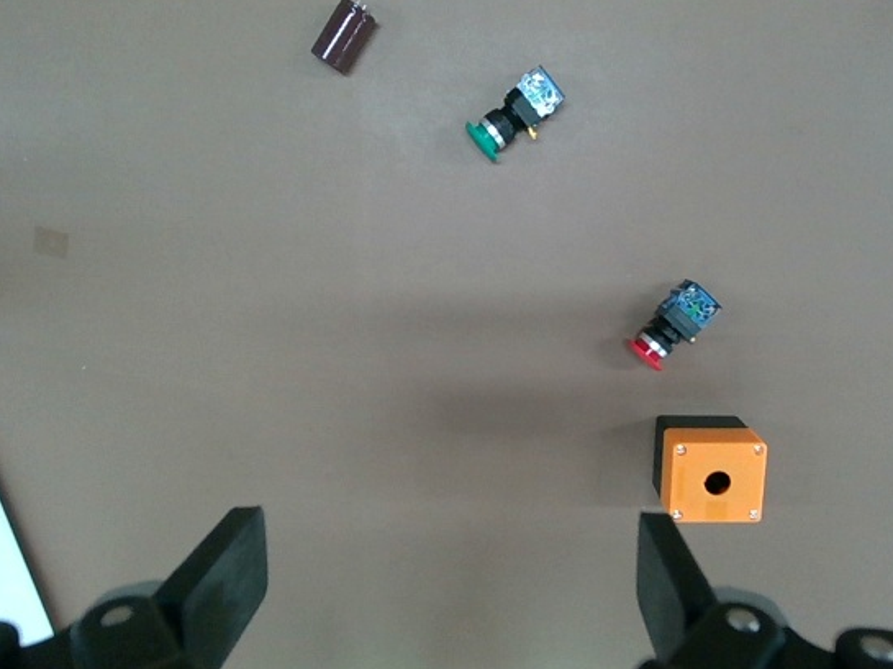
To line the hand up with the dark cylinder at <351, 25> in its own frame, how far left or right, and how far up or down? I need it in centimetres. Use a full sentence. To line the gripper up with the dark cylinder at <351, 25> in its own frame, it should move 10.3 cm left and 23.2 cm up.
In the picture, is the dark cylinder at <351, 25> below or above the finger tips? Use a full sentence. The dark cylinder at <351, 25> appears above the finger tips in the picture.
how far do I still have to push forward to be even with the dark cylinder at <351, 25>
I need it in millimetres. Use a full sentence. Measured along the approach axis, the fingertips are short of the dark cylinder at <351, 25> by 367 mm.
